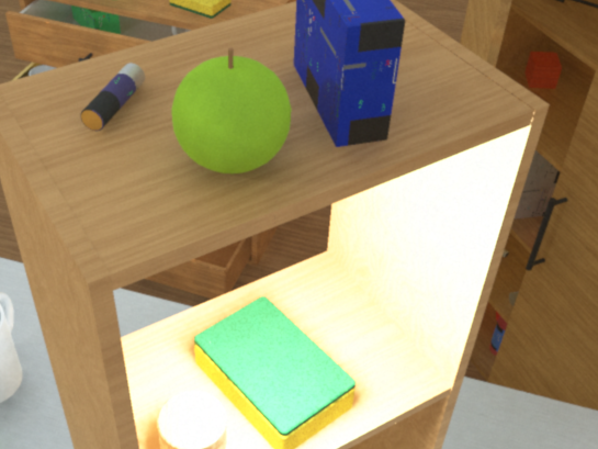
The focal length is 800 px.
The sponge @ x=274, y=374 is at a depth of 0.602m.
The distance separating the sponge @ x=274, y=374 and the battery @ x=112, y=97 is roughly 0.263m.
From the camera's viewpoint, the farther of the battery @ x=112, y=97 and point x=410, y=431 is point x=410, y=431.
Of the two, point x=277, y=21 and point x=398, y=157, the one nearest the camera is point x=398, y=157.
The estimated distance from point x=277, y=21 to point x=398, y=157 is 0.156m.
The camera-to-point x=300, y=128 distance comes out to 0.442m.
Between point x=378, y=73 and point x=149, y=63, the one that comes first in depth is point x=378, y=73.
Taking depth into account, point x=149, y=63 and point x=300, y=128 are 0.111m apart.
